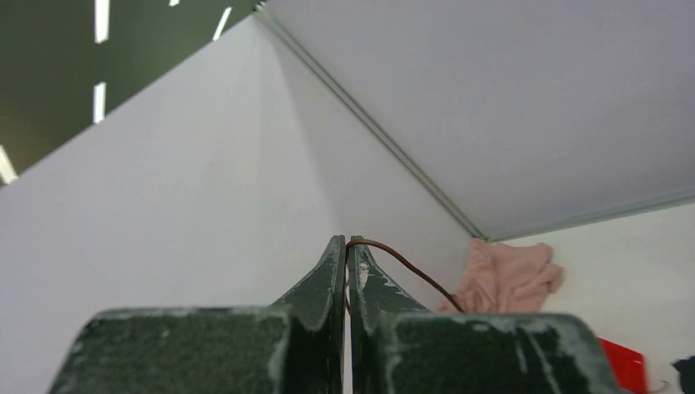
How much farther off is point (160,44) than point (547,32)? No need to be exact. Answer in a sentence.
Point (160,44) is farther by 2045 millimetres.

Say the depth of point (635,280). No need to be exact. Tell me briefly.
681 millimetres or so.

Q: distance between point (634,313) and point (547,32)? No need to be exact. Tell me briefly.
~552 millimetres

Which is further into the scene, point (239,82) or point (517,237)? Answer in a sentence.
My answer is point (517,237).

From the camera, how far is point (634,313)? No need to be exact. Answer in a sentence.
The depth is 640 millimetres.

